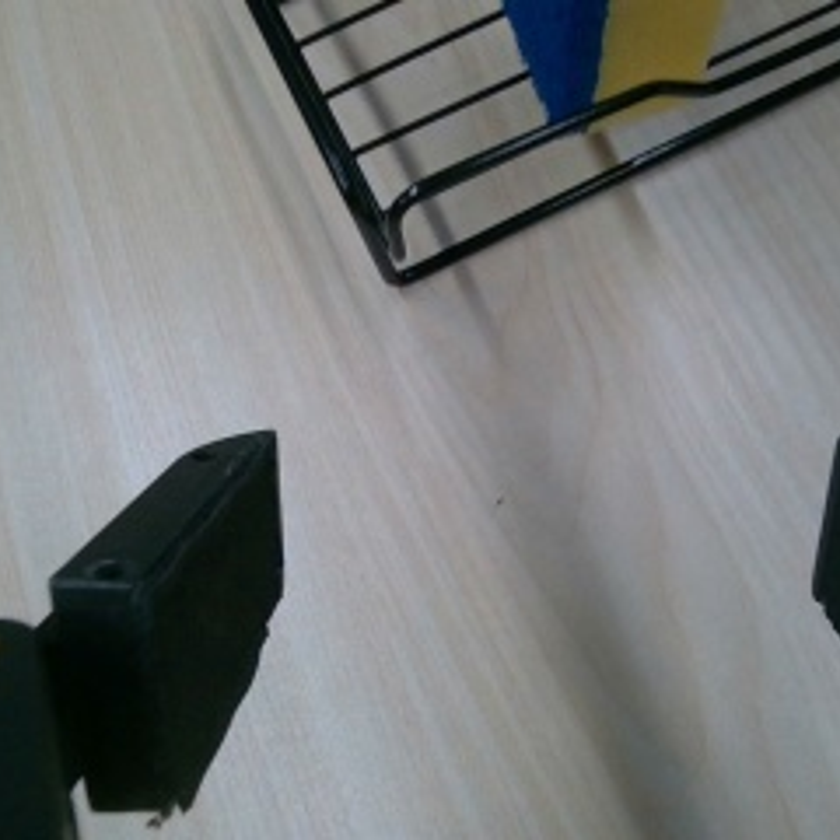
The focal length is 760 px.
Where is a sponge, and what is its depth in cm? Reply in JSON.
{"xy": [603, 43], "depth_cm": 14.9}
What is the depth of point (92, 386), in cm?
20.3
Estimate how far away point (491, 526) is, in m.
0.182
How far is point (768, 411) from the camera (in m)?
0.184
